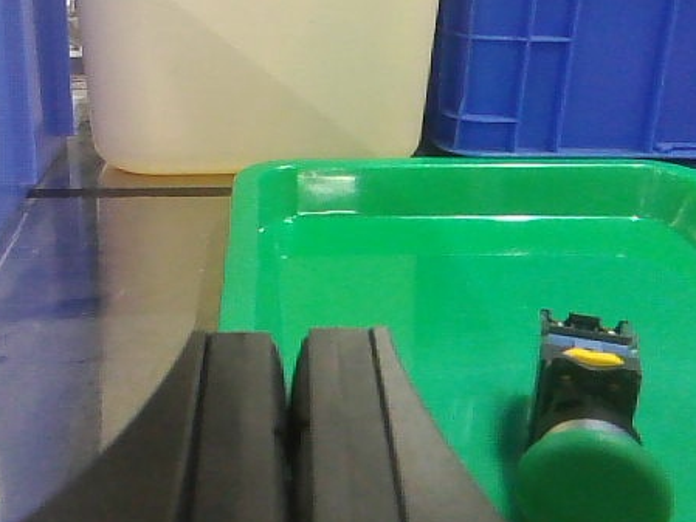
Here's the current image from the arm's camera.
Operator: I want the depth gap: how far behind the green button at pixel (588, 445) is the green tray at pixel (430, 253)? Give it in cm.
Robot: 18.7 centimetres
Operator: I want the depth gap: how far behind the spot at pixel (149, 378) is the spot at pixel (423, 182)? Give it in cm.
Robot: 14.9 centimetres
Operator: I want the depth gap: how far behind the spot at pixel (129, 75) is the spot at pixel (458, 141)? Give it in cm.
Robot: 7.7 centimetres
